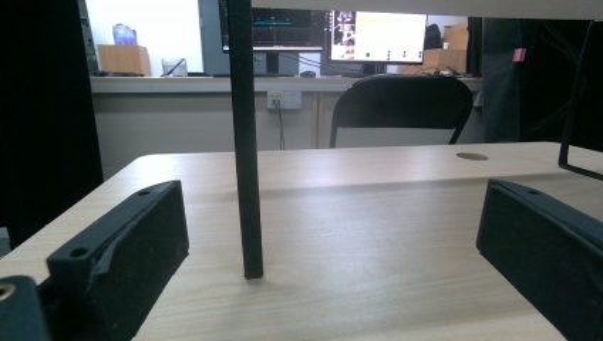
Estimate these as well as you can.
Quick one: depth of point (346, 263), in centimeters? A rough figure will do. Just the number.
23
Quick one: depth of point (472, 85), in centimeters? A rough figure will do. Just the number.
163
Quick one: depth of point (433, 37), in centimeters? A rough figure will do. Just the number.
205
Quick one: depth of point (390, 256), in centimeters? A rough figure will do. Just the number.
24
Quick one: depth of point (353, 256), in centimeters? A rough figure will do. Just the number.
24
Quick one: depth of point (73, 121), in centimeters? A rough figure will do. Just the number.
110
